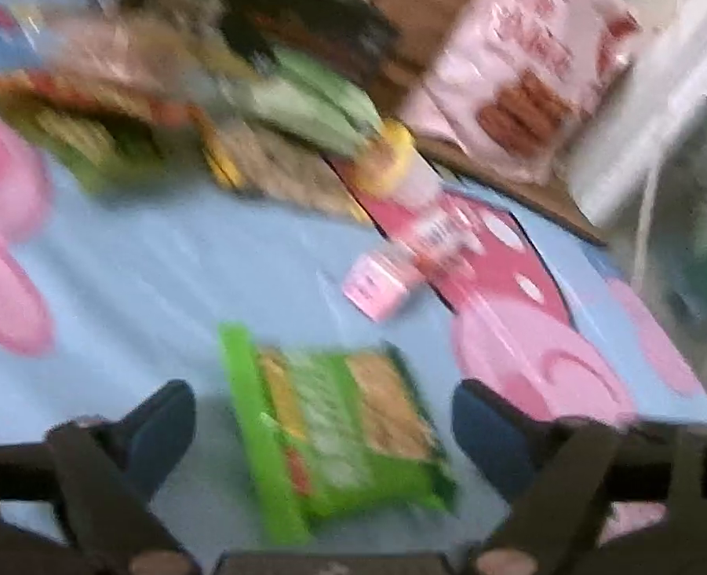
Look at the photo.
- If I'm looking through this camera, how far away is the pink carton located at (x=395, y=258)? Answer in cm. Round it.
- roughly 26 cm
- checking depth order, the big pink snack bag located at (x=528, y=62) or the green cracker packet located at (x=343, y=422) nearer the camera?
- the green cracker packet
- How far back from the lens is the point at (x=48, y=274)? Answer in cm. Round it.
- roughly 17 cm
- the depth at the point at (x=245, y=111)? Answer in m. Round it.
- roughly 0.27 m
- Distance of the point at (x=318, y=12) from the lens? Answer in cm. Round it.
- roughly 33 cm
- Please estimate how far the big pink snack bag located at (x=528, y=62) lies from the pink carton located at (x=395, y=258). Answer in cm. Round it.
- roughly 32 cm
